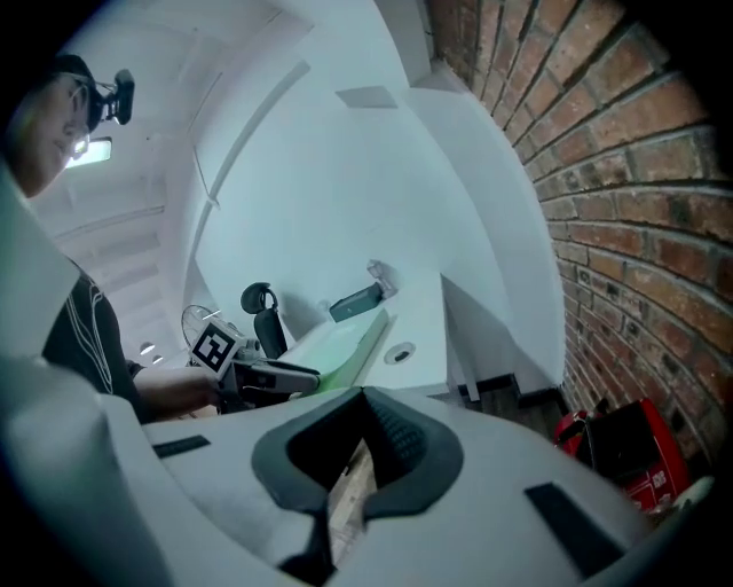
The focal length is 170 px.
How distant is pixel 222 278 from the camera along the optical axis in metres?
1.378

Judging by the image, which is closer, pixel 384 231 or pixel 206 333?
pixel 206 333

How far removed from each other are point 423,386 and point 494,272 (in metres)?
0.633

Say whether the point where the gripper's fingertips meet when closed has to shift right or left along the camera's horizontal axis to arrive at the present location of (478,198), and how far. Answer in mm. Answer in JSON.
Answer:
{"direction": "right", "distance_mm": 344}

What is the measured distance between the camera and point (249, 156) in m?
0.812

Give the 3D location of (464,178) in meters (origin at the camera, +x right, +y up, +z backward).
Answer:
(0.296, 0.367, -0.423)

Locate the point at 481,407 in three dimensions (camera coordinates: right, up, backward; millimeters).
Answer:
(623, -591, -749)

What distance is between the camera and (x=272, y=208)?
35.05 inches

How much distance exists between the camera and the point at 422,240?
0.682 meters

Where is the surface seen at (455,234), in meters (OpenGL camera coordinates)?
(0.351, 0.256, -0.623)

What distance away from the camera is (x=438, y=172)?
0.551m

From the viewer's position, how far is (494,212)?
42.5cm

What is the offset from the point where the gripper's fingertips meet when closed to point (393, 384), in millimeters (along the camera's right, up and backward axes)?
(47, -79, -143)

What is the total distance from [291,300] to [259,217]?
1.937 ft

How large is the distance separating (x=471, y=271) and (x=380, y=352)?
54.4cm

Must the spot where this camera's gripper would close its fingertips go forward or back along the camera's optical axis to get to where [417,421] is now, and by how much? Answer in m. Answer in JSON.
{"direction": "back", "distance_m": 0.039}

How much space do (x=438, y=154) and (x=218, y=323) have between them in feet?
2.696

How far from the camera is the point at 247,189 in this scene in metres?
0.906

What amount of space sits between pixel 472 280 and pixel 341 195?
2.268 feet

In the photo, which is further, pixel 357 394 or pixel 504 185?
pixel 504 185

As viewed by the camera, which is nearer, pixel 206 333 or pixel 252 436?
pixel 252 436

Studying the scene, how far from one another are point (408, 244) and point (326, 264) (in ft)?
1.418

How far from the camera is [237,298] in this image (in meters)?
1.386

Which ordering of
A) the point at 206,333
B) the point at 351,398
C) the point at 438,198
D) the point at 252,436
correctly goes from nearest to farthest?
the point at 252,436 < the point at 351,398 < the point at 206,333 < the point at 438,198

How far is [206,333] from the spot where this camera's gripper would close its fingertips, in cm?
22.7

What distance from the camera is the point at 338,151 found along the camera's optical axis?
65.0cm

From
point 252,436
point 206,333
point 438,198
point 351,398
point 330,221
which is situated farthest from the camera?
point 330,221
